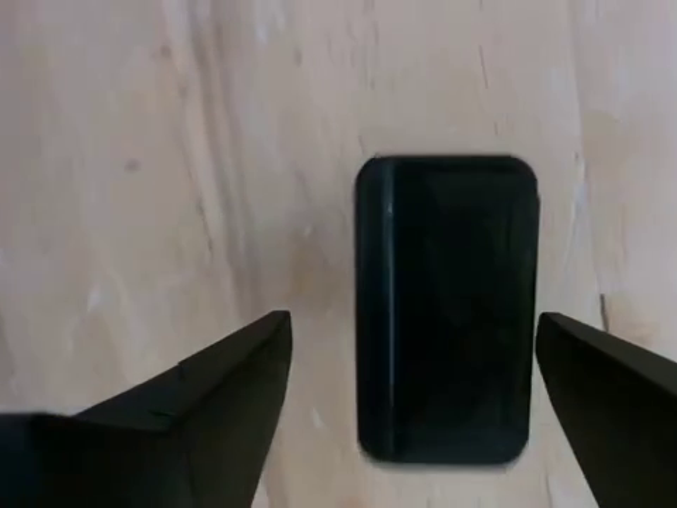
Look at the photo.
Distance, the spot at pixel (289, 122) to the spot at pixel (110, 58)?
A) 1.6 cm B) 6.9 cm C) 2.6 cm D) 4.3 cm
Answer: B
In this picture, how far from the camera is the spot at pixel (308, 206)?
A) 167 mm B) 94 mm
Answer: A
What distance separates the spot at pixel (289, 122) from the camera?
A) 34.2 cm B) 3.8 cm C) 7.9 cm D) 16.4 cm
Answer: D
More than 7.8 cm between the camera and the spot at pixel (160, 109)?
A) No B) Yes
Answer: B
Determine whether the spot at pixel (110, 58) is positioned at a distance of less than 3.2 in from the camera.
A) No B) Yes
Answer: A
